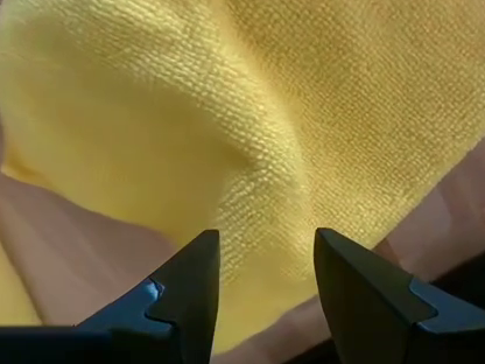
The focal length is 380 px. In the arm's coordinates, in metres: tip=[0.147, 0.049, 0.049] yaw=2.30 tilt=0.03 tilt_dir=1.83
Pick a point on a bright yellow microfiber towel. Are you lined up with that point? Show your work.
Bright yellow microfiber towel: at (312, 93)
Going straight down, the gripper lands at: (273, 235)
Error right in the image ≈ 0.011 m
Error up in the image ≈ 0.041 m
Image right, in the arm's axes = (cos(yaw), sin(yaw)) = (cos(2.30), sin(2.30)) = (-0.666, 0.746)
Image up, in the arm's axes = (-sin(yaw), cos(yaw)) = (-0.746, -0.666)
Move = error right × image right + error up × image up = 0.011 × (-0.666, 0.746) + 0.041 × (-0.746, -0.666) = (-0.038, -0.019) m
New position = tip + move = (0.147, 0.049) + (-0.038, -0.019) = (0.109, 0.030) m
Length of the move = √((-0.038)² + (-0.019)²) = 0.042 m
Lined up (within 0.02 m)? 0.042 ≥ 0.02, so no
